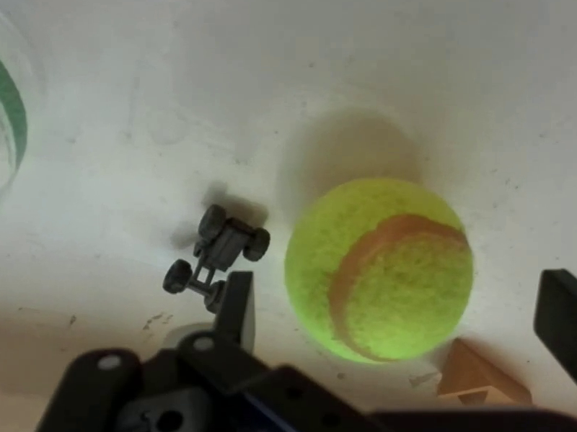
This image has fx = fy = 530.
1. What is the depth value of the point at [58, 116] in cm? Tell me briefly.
Roughly 17.6 centimetres.
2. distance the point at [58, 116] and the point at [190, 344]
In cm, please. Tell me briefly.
roughly 10.3 centimetres
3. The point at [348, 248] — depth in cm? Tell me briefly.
Around 15.5 centimetres.
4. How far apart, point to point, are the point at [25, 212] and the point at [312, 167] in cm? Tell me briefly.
Just about 10.6 centimetres.
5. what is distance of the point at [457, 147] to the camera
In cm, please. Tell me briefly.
About 19.2 centimetres.
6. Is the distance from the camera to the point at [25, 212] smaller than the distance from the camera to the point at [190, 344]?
nope
